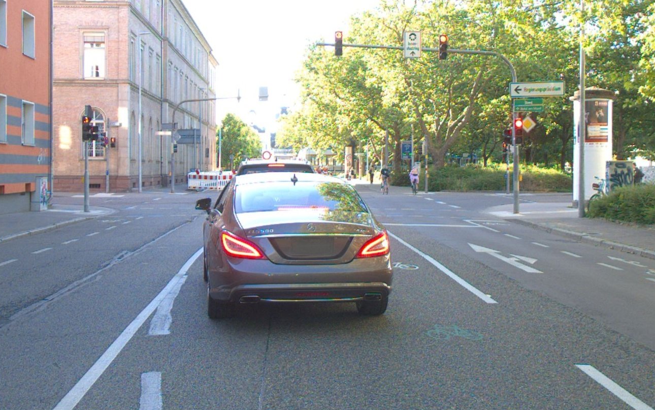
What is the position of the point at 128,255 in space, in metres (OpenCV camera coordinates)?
(-3.58, 0.87, 14.72)

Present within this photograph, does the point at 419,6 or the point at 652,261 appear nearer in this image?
the point at 652,261

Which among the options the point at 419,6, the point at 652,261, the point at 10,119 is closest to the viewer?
the point at 652,261

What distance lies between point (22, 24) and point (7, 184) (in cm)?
497

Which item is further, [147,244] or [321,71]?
[321,71]

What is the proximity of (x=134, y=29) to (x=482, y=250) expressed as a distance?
119 feet

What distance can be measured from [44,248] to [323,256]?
33.0ft

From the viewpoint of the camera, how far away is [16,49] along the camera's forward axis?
81.8 feet

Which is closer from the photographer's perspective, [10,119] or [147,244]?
[147,244]

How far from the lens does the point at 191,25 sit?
2806 inches

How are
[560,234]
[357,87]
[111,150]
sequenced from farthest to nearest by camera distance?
[357,87]
[111,150]
[560,234]

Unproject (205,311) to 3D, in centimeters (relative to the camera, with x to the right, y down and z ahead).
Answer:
(-131, 108, 883)

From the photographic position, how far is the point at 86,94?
149 feet

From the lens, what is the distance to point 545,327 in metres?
8.14

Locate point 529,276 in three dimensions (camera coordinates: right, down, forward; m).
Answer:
(2.92, 0.98, 12.04)

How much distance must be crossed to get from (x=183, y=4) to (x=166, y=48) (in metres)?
6.36

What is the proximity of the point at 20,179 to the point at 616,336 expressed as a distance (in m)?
21.6

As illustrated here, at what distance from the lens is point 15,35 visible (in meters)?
24.9

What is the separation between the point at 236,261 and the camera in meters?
7.50

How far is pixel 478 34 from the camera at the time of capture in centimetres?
5353

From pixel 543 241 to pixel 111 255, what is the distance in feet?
30.2

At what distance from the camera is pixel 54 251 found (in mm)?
15477

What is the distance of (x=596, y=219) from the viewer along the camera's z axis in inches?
916
